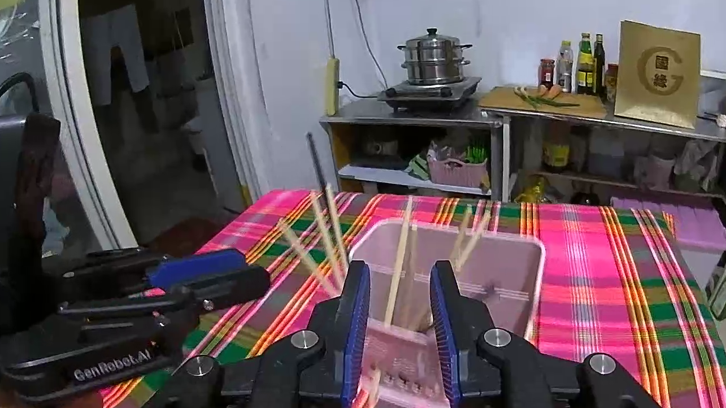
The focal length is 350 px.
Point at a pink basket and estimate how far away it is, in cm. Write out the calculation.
Position in the image: (451, 172)
Edges: (429, 170), (486, 175)
Size in pixels = sqrt((486 - 429)**2 + (175 - 170)**2) = 57 px
Real size ~ 21.7 cm
Distance from the camera = focal length * real size / size in pixels = 350 * 21.7 / 57 = 133.2 cm
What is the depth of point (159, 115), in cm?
243.3
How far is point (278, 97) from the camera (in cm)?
119.6
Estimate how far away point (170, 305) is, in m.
0.114
